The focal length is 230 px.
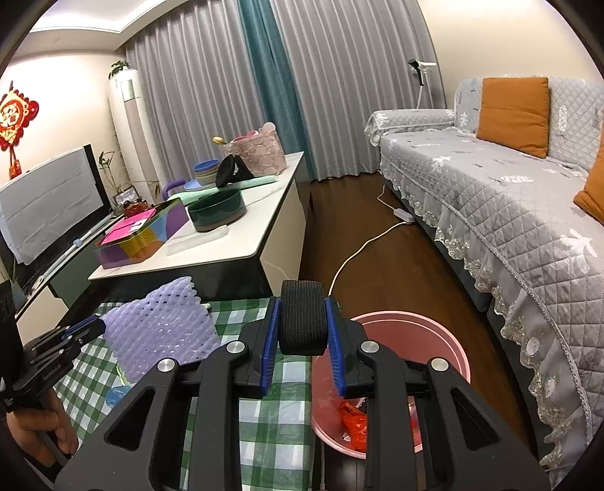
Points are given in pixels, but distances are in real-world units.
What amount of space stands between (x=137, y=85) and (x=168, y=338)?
2.471 meters

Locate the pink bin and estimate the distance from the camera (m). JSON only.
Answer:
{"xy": [449, 340], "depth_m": 0.286}

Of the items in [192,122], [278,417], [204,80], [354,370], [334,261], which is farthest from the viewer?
[192,122]

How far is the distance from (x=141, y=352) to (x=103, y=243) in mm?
478

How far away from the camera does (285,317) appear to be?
0.364ft

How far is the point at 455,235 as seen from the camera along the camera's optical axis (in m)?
0.606

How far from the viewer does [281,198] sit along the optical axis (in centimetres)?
60.2

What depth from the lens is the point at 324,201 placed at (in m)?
1.700

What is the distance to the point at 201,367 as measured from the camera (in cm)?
6.8

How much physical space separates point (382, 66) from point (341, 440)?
2.431 meters

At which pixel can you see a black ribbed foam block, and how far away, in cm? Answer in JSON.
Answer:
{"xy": [302, 313], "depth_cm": 11.3}

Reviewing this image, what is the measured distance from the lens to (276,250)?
0.491 m

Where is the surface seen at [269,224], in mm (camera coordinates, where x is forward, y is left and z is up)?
(466, 66, 47)

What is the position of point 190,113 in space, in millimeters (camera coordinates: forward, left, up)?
(1824, 1100, 1335)

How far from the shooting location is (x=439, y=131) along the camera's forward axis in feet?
4.059

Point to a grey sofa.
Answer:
(509, 196)

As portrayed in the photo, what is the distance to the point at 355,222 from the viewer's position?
129.1 cm

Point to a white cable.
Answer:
(359, 249)

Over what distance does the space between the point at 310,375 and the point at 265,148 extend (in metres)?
0.795

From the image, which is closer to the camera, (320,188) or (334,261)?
(334,261)

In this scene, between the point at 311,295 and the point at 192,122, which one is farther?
the point at 192,122
